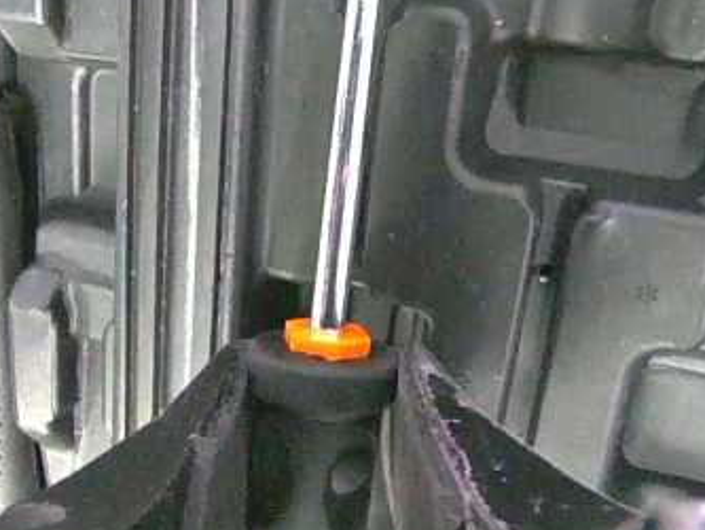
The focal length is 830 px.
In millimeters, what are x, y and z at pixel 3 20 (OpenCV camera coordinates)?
(-66, -46, 154)

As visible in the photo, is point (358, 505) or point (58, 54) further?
point (58, 54)

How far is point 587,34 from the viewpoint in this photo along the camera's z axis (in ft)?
0.45

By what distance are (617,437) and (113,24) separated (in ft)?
0.39

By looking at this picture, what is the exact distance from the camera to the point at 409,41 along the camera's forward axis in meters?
0.14

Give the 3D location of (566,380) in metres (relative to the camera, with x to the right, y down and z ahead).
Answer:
(0.037, 0.020, 0.144)

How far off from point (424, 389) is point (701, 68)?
0.07m

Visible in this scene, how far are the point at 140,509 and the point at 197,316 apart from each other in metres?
0.08

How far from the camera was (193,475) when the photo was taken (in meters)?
0.09

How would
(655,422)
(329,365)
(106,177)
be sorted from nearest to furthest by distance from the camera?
(329,365)
(655,422)
(106,177)

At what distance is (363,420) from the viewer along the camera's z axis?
0.13m

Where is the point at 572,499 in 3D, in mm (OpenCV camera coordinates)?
(21, 23, 80)

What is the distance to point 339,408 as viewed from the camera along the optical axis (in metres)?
0.12

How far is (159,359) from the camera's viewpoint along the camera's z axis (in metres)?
0.16

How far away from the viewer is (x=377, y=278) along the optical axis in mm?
149

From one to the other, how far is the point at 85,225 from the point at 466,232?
8.1 centimetres

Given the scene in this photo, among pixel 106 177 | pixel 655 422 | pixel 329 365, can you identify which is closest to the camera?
pixel 329 365

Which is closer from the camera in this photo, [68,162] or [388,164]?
[388,164]

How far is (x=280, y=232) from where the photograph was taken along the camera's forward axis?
0.15 meters

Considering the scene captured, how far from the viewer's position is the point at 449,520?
2.91 inches

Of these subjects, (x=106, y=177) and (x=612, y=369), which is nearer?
(x=612, y=369)

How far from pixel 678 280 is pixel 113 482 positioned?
0.307 feet
